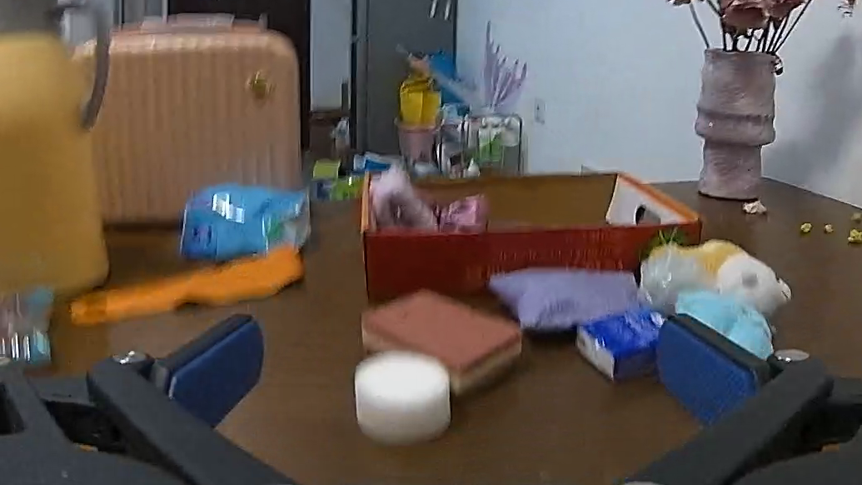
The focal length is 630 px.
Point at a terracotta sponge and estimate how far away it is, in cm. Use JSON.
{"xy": [475, 346], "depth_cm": 41.7}
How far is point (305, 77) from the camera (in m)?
4.927
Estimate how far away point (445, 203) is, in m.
0.770
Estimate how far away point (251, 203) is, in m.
0.651
